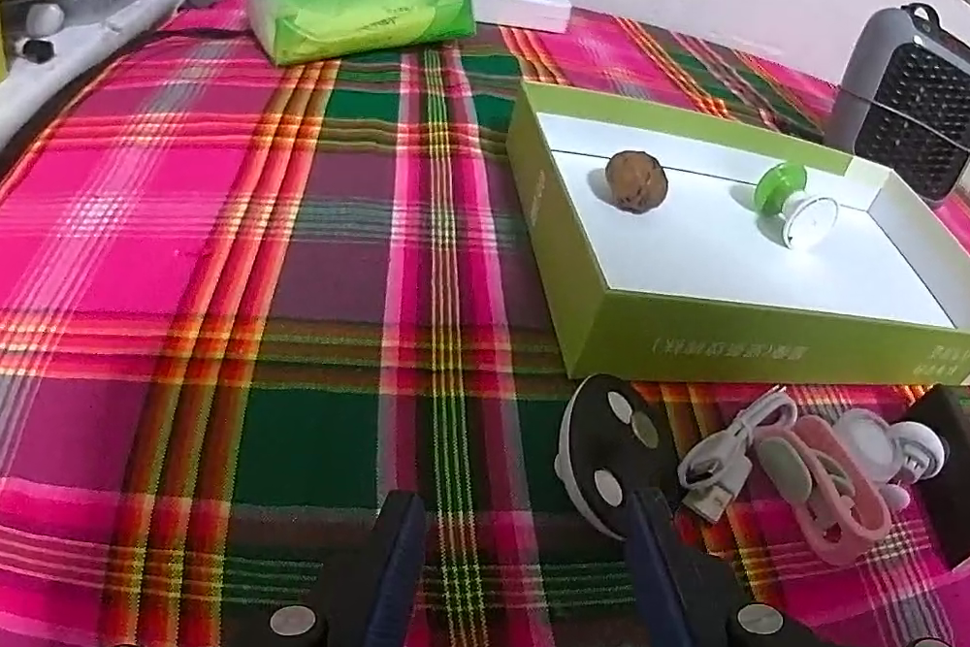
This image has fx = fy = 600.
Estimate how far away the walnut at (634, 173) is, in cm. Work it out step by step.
Physical size ≈ 2.7 cm
Edge pixels: (626, 150), (647, 210)
Apparent size = √((647 - 626)² + (210 - 150)²) = 64 px
Depth = focal length × physical size / apparent size = 600 × 2.7 / 64 = 25.3 cm
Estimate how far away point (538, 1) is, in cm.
41.1
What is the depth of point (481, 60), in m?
0.35
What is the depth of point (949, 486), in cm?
16.7
